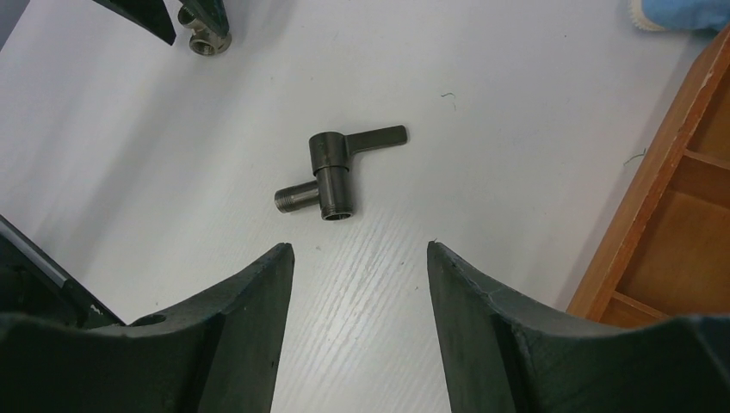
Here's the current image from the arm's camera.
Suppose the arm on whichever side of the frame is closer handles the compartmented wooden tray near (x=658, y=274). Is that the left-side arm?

no

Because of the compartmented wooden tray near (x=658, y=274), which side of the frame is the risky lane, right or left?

right

